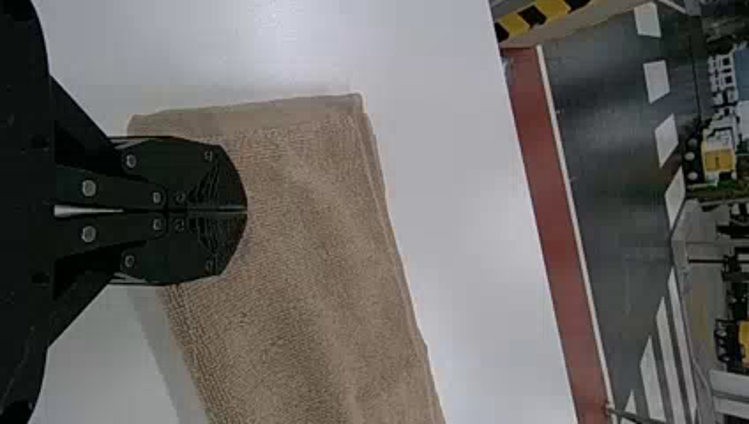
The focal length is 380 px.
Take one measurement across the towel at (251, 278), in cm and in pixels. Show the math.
Actual size ≈ 15.6 cm
Opposite edges: (163, 300), (395, 243)
Size in pixels = √((395 - 163)² + (300 - 243)²) = 239 px
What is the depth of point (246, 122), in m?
0.22
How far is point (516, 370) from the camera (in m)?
0.43
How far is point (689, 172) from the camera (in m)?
6.88
